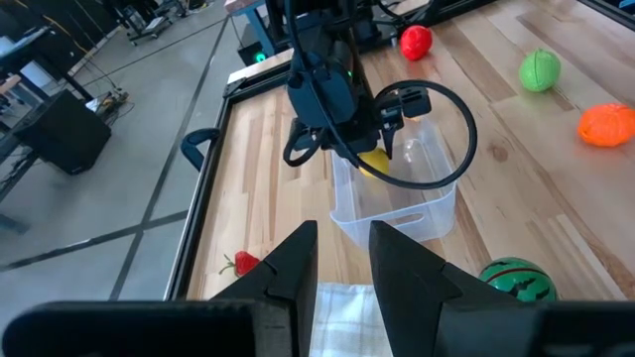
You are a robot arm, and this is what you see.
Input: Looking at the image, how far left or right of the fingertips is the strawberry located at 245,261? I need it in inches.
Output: 4.6in left or so.
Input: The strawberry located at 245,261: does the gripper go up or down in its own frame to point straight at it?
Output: The gripper should go down.
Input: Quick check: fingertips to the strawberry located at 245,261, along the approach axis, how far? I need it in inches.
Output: Roughly 11.6in ahead of the tips.
